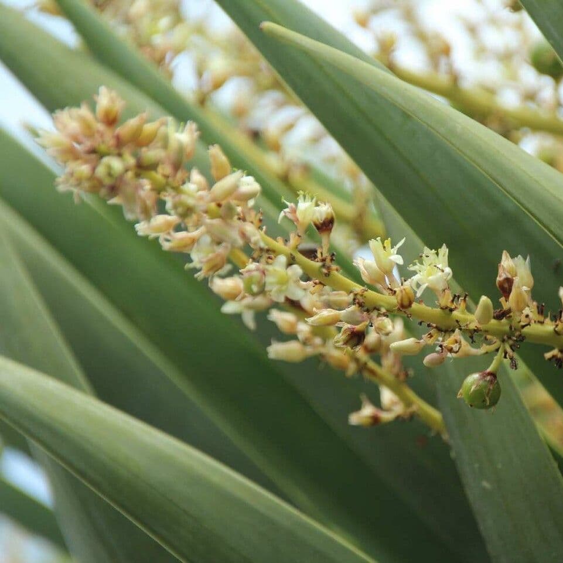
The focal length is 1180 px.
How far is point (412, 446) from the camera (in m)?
0.333
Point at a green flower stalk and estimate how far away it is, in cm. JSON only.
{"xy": [318, 276], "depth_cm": 24.7}
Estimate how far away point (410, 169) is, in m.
0.285
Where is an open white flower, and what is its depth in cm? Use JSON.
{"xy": [431, 270], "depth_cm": 24.9}
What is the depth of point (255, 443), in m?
0.341
